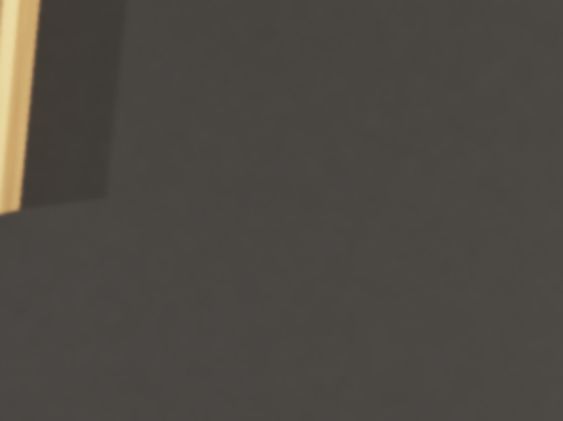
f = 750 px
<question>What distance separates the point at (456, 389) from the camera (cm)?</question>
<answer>20.2 centimeters</answer>
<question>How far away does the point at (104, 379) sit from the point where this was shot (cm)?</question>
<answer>20.4 centimeters</answer>
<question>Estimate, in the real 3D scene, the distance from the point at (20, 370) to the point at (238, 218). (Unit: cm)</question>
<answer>6.9 centimeters</answer>
